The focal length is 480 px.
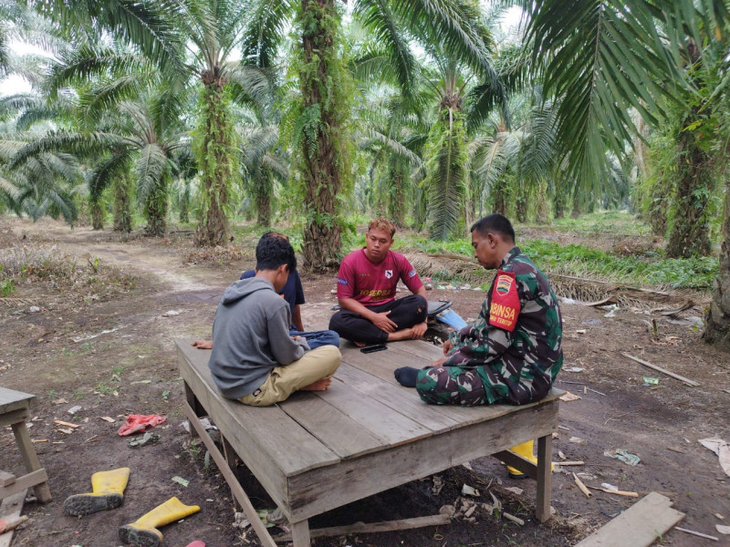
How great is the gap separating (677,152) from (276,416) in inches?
374

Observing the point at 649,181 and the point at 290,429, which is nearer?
the point at 290,429

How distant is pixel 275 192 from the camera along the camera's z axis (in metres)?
27.5

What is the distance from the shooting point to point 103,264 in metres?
10.9

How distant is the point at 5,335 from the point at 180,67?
17.3ft

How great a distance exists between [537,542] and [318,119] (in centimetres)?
754

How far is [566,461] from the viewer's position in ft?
10.7

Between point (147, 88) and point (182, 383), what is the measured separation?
12.1m

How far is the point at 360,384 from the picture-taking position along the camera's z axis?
115 inches

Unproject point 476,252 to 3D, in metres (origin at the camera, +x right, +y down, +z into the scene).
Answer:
(0.66, -0.13, 2.84)

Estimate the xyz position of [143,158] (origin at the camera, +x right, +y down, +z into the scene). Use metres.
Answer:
(-7.21, -3.76, 15.70)

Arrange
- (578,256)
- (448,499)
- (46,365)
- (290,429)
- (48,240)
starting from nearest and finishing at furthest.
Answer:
(290,429) → (448,499) → (46,365) → (578,256) → (48,240)

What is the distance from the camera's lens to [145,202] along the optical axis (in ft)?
56.7

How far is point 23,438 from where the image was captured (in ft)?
9.37

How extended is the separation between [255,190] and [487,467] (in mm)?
19850

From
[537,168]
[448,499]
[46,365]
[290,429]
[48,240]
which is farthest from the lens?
[48,240]

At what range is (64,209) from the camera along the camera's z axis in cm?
2234

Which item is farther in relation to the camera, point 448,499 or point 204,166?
point 204,166

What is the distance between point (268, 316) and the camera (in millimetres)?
2482

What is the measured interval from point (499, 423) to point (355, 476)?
83cm

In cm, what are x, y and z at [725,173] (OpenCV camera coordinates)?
(406, -113, 543)

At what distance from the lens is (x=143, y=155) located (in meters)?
15.8

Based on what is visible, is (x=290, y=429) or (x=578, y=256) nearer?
(x=290, y=429)
